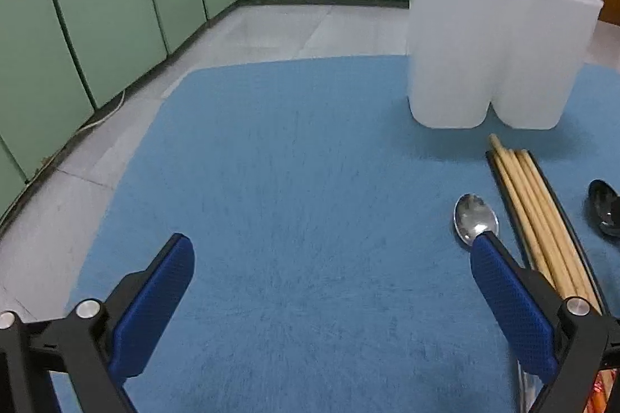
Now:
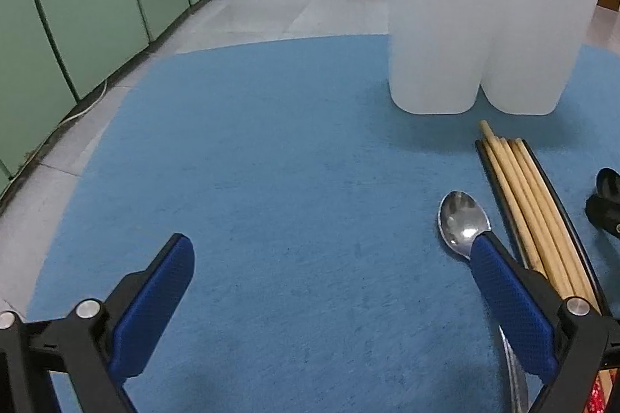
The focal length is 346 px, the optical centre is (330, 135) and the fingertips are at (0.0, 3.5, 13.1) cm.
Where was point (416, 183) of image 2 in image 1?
[431, 190]
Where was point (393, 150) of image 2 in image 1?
[410, 160]
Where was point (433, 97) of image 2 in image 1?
[448, 113]
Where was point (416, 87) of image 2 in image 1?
[433, 104]
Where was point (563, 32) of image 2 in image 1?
[564, 55]
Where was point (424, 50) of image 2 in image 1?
[440, 72]
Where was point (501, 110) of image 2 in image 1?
[509, 125]
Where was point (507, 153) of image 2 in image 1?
[513, 162]
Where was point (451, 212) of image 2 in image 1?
[465, 210]
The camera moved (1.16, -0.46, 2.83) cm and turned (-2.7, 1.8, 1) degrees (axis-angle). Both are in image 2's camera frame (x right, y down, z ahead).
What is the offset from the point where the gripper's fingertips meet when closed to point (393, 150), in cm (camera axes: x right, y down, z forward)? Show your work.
Match in image 1: (410, 160)
Lens distortion: small
With the camera's turn undone = (410, 160) rotated by (2.7, -1.8, -1) degrees = (399, 142)
Parallax in y = 142 - 150 = -8 px, too small to triangulate
Depth by eye ~ 21.8 cm
Right of the camera = (x - centre x) * depth / focal length = (393 - 330) * 21.8 / 346 = 4.0 cm
Down from the camera = (y - centre y) * depth / focal length = (150 - 135) * 21.8 / 346 = 0.9 cm
Offset = (right, down, depth) - fingertips = (4.0, 0.9, 21.8) - (0.0, 3.5, 13.1) = (4.0, -2.6, 8.7) cm
If I closed now, would that point be between the fingertips? no
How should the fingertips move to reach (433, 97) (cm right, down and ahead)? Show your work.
Match in image 1: (448, 113)
Lens distortion: small
With the camera's turn undone = (448, 113) rotated by (2.7, -1.8, -1) degrees = (436, 95)
Parallax in x = 436 - 433 = 3 px, too small to triangulate
Depth by eye ~ 23.2 cm
Right of the camera ~ 7.1 cm
Down from the camera ~ -2.7 cm
Offset = (right, down, depth) - fingertips = (7.1, -2.7, 23.2) - (0.0, 3.5, 13.1) = (7.1, -6.2, 10.1) cm
If I closed now, would that point be between the fingertips? no
